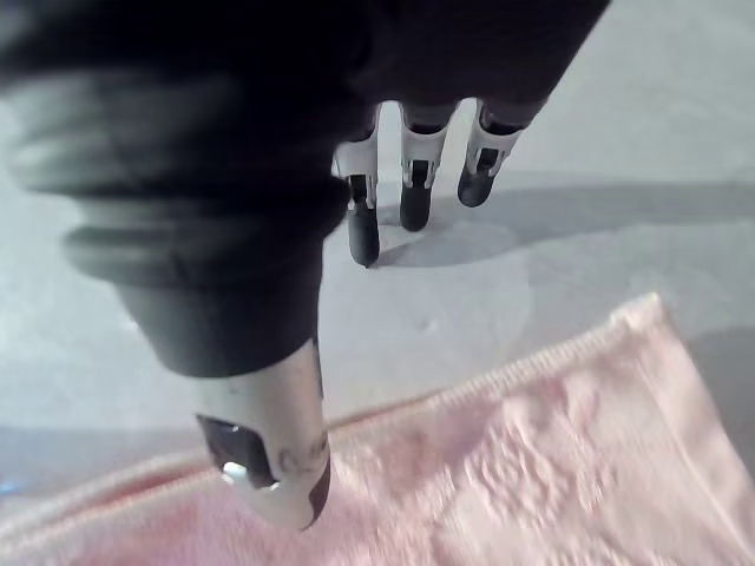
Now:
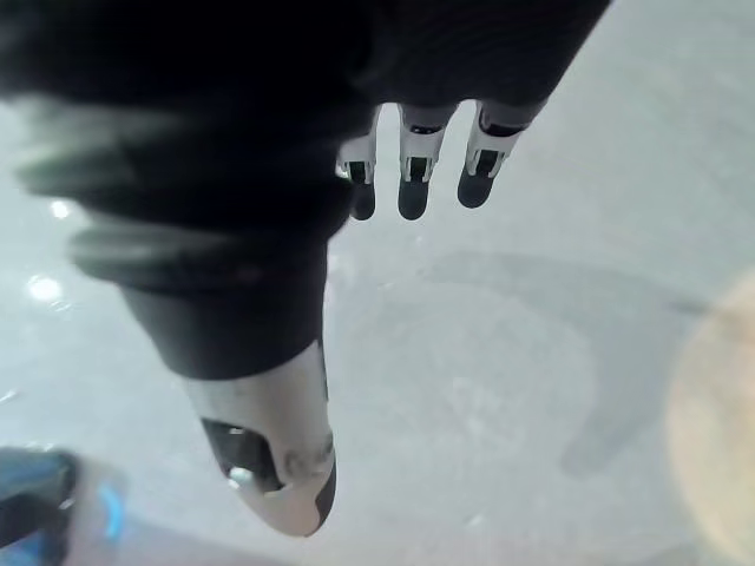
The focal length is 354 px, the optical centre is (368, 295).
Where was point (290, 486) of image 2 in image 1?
on the gripper
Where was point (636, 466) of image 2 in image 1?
[549, 253]
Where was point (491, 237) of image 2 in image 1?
hidden
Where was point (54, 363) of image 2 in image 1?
out of view
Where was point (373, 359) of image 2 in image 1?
hidden
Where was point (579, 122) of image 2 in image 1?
out of view
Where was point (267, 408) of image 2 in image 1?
on the gripper
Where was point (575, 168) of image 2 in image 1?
out of view
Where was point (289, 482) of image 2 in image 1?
on the gripper
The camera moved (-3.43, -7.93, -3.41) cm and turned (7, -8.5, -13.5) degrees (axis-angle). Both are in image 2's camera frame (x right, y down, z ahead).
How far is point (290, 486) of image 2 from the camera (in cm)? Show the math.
Same point in image 1: it moves with the camera, so can't triangulate
Estimated depth ≈ 8.2 cm
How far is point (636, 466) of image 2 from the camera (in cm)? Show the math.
Same point in image 1: (549, 253)
Lens distortion: small
Without the rotation = (549, 253) rotated by (-7, 8.5, 13.5) degrees = (621, 348)
Disparity in y = 348 − 466 = -118 px
Pixels from centre = 348 − 295 = 53 px
Depth = (focal length × move down − pixels from centre × move ahead) ÷ disparity = (354 × (-7.93) − 53 × (-3.41)) ÷ (-118) = (-2807.22 − (-180.73)) ÷ (-118) = -2626.49 ÷ (-118) = 22.3 cm
